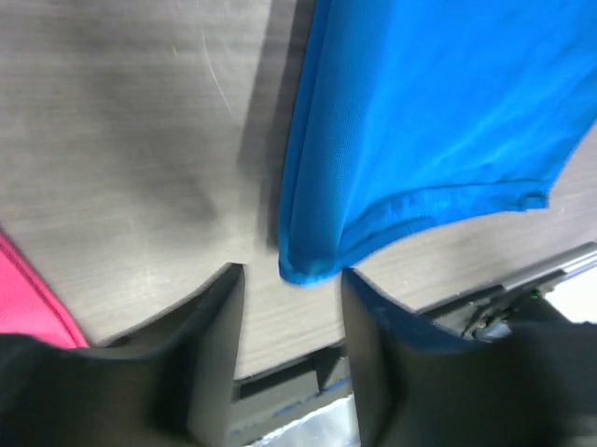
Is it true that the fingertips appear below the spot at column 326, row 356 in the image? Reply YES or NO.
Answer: NO
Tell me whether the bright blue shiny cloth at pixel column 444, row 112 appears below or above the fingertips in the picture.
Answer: above
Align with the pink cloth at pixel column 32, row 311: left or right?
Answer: left
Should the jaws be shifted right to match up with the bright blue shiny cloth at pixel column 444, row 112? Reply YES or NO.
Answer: YES
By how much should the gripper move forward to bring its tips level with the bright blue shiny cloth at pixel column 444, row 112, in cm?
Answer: 6.7
